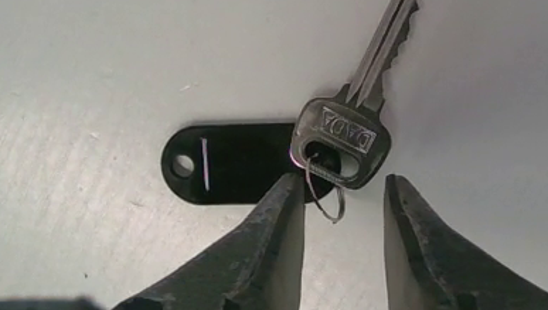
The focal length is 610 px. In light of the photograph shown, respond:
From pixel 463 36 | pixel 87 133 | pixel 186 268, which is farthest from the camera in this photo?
pixel 87 133

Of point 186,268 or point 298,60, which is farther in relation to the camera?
point 298,60

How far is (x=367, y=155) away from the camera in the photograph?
0.508 feet

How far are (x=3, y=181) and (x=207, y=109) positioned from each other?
65 millimetres

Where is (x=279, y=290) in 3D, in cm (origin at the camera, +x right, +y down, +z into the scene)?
(0.1, 1.8, 8.2)

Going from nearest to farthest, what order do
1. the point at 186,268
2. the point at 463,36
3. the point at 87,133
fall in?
the point at 186,268 → the point at 463,36 → the point at 87,133

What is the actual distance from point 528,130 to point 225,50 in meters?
0.08

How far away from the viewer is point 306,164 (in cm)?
16.0

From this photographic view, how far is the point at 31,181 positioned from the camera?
18.4cm

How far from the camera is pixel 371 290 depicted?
17.1 cm

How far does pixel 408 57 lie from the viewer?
15.2 centimetres

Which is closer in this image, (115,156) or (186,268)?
(186,268)

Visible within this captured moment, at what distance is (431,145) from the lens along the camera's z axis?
0.513 feet

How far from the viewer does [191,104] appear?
16.7cm

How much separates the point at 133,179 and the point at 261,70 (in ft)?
0.16

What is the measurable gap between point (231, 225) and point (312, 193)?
2.6 centimetres

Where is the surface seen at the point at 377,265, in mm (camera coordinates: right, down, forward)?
(29, 30, 169)

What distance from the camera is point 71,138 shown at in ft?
0.58

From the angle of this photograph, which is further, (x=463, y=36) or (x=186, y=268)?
(x=463, y=36)

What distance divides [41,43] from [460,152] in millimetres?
116

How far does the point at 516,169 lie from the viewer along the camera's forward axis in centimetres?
15.3

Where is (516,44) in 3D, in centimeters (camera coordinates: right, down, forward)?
(6.1, -2.8, 14.5)
